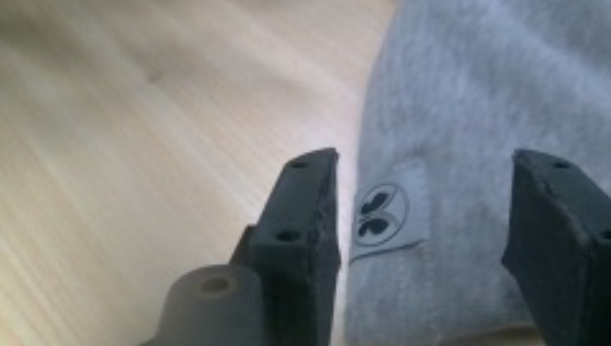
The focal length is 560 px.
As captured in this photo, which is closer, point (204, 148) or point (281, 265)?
point (281, 265)

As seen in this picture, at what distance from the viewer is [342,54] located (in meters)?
0.174

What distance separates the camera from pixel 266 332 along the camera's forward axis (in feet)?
0.214

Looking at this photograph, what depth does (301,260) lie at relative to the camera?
7.2 cm

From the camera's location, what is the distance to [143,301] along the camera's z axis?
14.1 centimetres

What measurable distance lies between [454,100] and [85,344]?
0.342ft

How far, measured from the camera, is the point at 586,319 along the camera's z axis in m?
0.067

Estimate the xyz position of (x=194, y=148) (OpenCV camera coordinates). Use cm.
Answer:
(-3.1, -0.7, 16.4)

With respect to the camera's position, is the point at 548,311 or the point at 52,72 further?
the point at 52,72

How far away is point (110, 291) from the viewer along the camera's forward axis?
0.473 ft

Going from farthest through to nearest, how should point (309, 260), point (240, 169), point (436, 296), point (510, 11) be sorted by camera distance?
1. point (240, 169)
2. point (510, 11)
3. point (436, 296)
4. point (309, 260)

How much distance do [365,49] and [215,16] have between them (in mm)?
57

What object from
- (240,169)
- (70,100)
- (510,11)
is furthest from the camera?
(70,100)

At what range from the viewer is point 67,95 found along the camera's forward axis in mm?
189

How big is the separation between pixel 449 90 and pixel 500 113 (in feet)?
0.044

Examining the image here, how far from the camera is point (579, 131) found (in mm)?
115

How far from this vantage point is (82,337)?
0.139 m

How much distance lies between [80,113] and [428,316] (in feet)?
0.421

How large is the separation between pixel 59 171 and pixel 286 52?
7.6cm

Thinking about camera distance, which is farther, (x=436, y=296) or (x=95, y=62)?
(x=95, y=62)

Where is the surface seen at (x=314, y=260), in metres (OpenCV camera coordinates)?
(0.001, 0.012, 0.075)

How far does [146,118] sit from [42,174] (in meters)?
0.033

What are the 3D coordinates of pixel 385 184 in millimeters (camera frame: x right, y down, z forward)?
(19, 3, 126)
